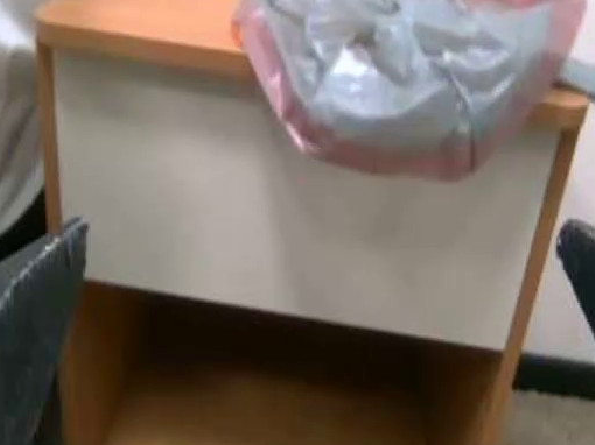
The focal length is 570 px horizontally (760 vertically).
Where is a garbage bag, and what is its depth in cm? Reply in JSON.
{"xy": [396, 64], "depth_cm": 31.8}
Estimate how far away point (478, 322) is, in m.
0.444
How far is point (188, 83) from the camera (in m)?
0.399
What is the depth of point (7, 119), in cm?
47.9
